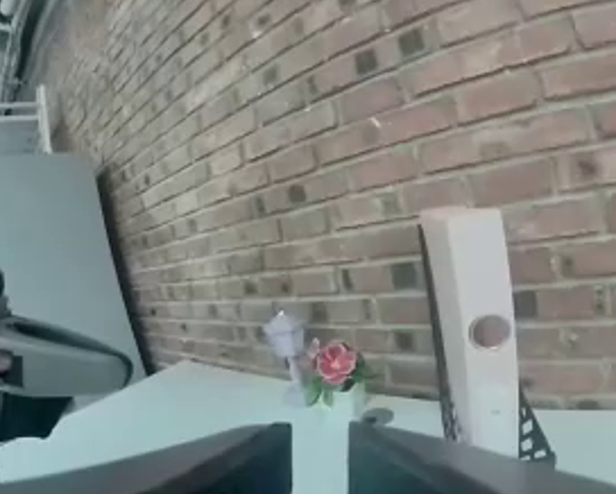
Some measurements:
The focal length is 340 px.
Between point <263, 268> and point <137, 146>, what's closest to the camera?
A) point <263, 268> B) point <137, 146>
A)
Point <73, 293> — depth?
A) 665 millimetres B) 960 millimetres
B)
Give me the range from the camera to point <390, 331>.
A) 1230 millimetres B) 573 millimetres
B)
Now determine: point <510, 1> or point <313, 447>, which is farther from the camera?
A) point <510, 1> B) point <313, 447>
B)
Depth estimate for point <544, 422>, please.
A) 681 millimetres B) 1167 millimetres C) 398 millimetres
C)
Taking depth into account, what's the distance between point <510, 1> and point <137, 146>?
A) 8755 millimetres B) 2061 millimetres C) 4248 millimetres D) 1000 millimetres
D)
